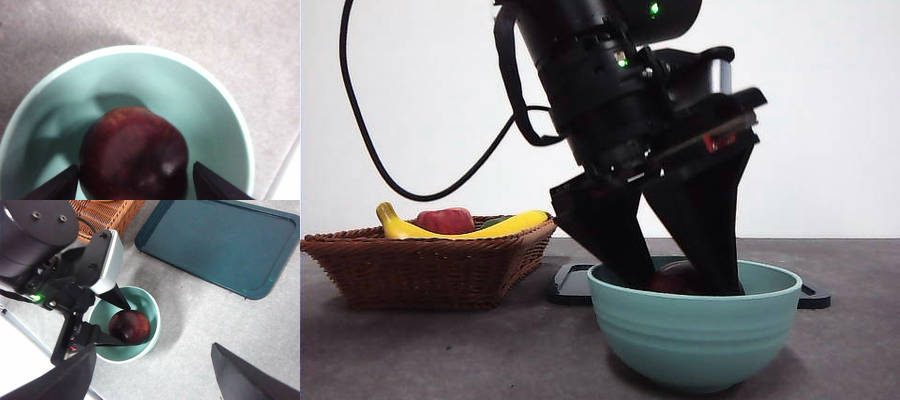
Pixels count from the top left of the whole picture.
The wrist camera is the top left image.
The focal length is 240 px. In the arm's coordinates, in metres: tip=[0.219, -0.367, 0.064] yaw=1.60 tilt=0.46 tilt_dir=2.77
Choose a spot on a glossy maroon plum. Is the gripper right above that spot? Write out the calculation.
Glossy maroon plum: pixel (134, 165)
Spot straight below the gripper: (138, 169)
Offset right in the picture ≈ -0.007 m
Offset up in the picture ≈ 0.006 m
Picture right, in the arm's axes = (cos(yaw), sin(yaw)) = (cos(1.60), sin(1.60)) = (-0.029, 1.000)
Picture up, in the arm's axes = (-sin(yaw), cos(yaw)) = (-1.000, -0.029)
Move = offset right × picture right + offset up × picture up = -0.007 × (-0.029, 1.000) + 0.006 × (-1.000, -0.029) = (-0.006, -0.007) m
New position = tip + move = (0.219, -0.367) + (-0.006, -0.007) = (0.213, -0.374) m
Distance to move = √((-0.006)² + (-0.007)²) = 0.009 m
Lined up (within 0.02 m)? 0.009 < 0.02, so yes
